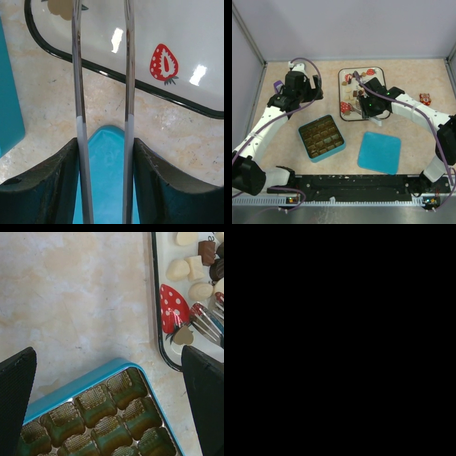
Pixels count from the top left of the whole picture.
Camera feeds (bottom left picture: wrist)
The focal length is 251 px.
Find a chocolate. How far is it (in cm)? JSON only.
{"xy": [206, 262], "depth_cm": 36.8}
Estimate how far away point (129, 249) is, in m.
0.361
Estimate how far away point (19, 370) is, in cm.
12.1
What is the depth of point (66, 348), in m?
0.337
